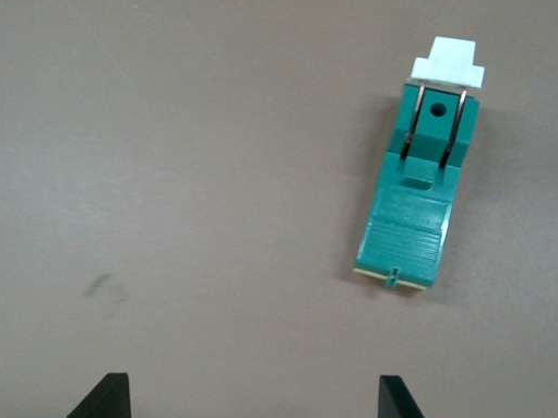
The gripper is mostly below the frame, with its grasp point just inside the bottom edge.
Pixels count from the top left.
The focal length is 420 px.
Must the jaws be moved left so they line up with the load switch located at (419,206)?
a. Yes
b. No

b.

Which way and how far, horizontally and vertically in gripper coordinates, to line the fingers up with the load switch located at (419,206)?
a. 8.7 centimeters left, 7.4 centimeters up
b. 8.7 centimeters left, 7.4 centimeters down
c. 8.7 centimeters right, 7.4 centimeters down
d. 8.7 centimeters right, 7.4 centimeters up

d.

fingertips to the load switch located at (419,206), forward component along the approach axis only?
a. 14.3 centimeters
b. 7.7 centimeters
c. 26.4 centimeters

b.

